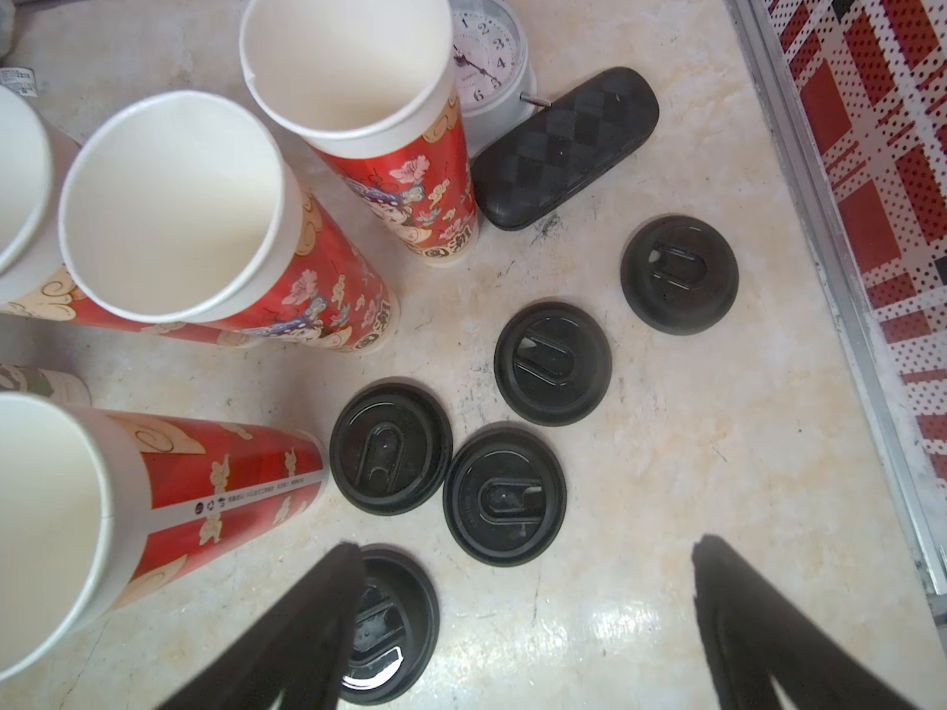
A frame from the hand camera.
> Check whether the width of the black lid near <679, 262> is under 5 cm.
no
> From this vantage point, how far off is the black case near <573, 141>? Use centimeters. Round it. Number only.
30
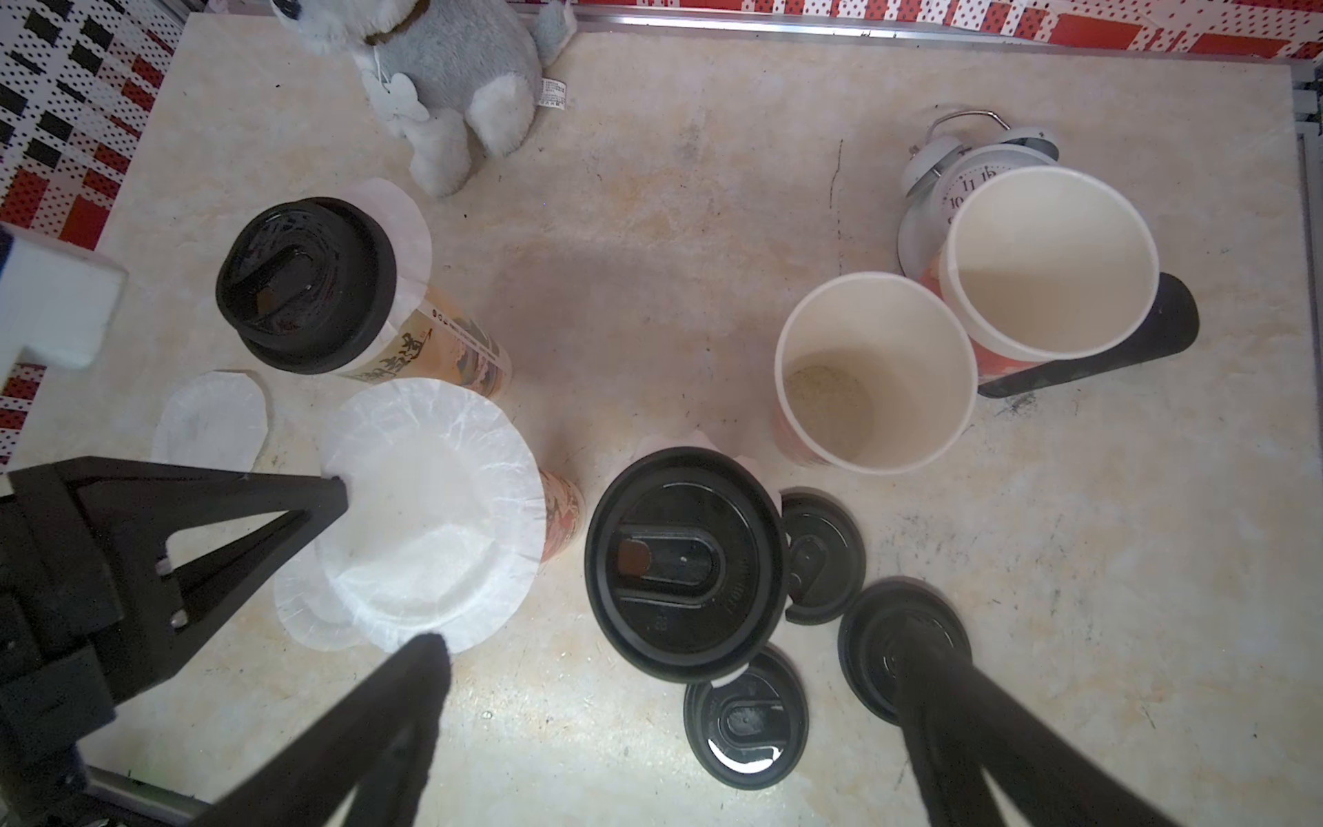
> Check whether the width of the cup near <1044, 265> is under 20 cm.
yes
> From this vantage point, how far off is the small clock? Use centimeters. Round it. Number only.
35
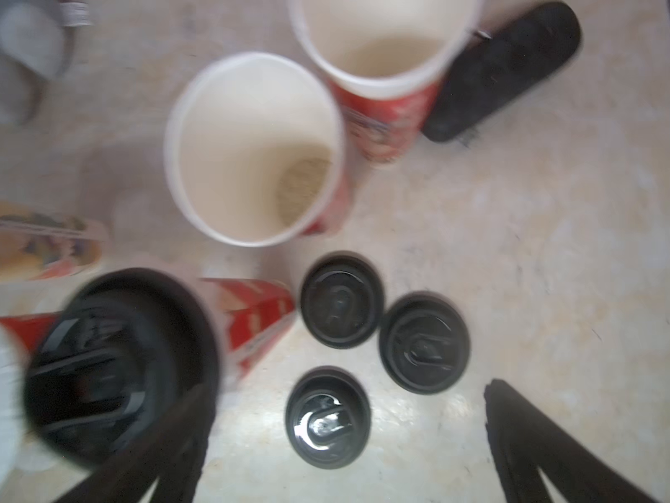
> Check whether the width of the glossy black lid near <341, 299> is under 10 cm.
yes
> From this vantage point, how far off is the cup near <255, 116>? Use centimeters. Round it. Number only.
18
